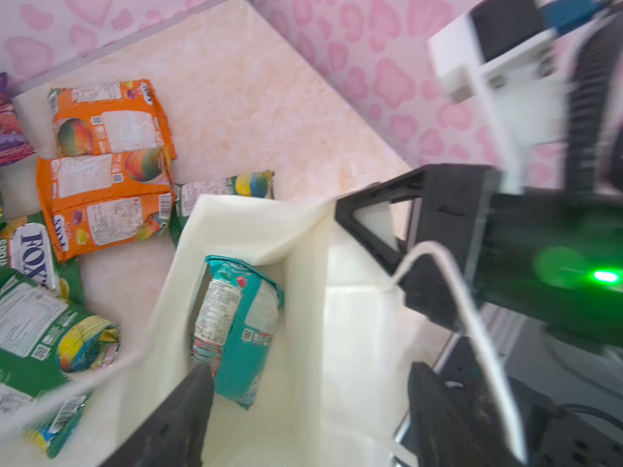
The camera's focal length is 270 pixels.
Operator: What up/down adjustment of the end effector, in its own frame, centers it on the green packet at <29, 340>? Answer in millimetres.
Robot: 146 mm down
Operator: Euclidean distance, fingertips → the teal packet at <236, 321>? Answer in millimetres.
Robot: ~220 mm
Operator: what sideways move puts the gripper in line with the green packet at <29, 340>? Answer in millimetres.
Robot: 295 mm to the left
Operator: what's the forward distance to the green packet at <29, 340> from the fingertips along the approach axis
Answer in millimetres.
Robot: ~142 mm
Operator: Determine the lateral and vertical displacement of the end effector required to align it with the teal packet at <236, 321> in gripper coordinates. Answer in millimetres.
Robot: 79 mm to the left, then 135 mm down
